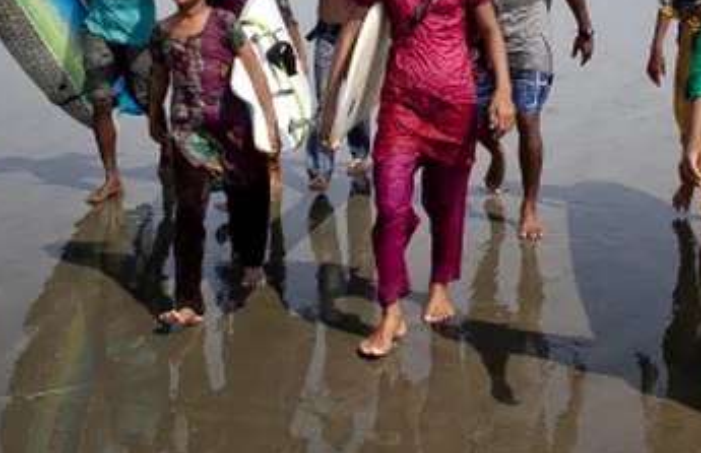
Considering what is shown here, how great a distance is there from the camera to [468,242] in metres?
5.06

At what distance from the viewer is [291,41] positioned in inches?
186

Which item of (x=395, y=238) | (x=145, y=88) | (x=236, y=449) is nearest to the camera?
(x=236, y=449)

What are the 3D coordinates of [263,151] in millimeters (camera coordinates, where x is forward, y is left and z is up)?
(4296, 360, 319)

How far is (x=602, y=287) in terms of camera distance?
14.3ft

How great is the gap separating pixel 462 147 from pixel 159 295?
159 cm

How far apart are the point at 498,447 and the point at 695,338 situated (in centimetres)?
113

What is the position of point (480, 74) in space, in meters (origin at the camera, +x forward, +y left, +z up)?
(4.72, -0.62, 0.72)

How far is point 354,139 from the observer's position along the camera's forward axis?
634 centimetres

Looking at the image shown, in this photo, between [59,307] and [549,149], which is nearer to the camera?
[59,307]

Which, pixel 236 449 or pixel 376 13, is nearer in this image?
pixel 236 449

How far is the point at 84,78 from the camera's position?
20.5 ft

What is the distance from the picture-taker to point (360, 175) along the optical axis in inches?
249

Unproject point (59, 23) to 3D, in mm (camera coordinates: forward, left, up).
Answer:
(6255, 1734, 1231)

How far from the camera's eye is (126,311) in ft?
14.7

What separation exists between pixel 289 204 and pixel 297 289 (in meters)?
1.36

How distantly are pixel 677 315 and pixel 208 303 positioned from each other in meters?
2.00

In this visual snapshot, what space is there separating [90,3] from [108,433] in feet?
10.8

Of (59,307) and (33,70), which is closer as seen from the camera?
(59,307)

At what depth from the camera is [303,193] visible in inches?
241

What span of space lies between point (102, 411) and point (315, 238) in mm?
1927

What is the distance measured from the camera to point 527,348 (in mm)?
3866

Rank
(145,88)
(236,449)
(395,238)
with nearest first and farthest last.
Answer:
(236,449) → (395,238) → (145,88)
